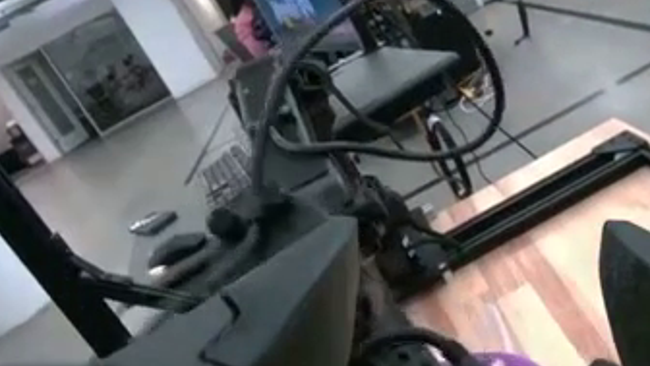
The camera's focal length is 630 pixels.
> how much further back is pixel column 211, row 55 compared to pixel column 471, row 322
~5.01 metres
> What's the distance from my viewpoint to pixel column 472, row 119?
~3.64 metres
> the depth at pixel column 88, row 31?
~5.66 metres
